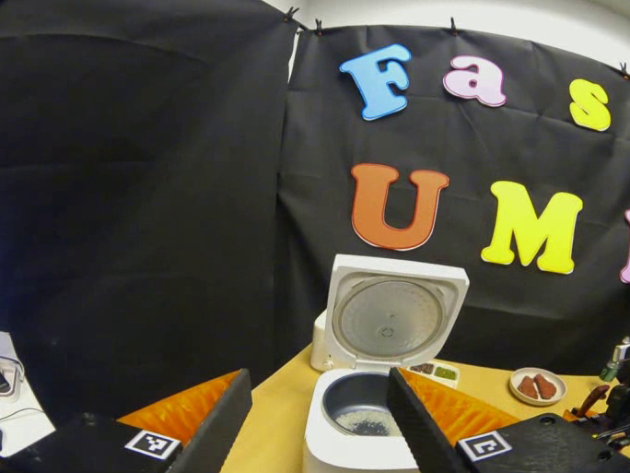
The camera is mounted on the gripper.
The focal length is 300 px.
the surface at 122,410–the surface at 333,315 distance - 717 mm
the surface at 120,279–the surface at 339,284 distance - 525 mm
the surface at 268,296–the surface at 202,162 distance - 524 mm
